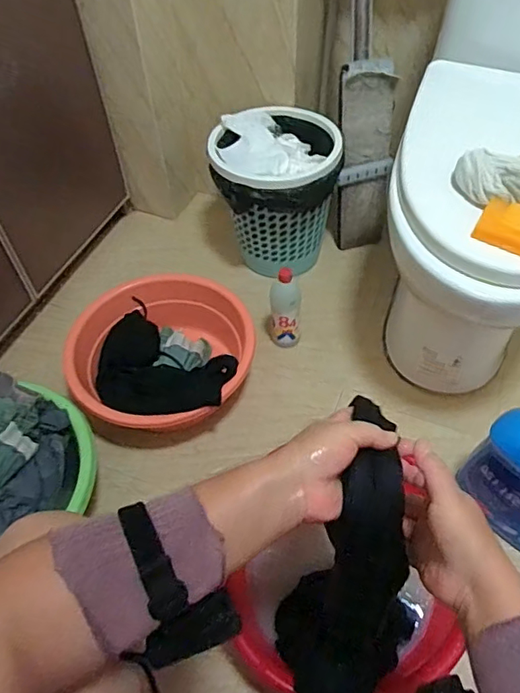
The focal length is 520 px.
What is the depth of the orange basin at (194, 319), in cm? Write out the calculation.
Endpoints: (61, 355), (254, 355)
Physical size ≈ 37.2 cm
Size in the image = 254 − 61 = 193 px
Distance = focal length × physical size / size in the image = 520 × 37.2 / 193 = 100.2 cm
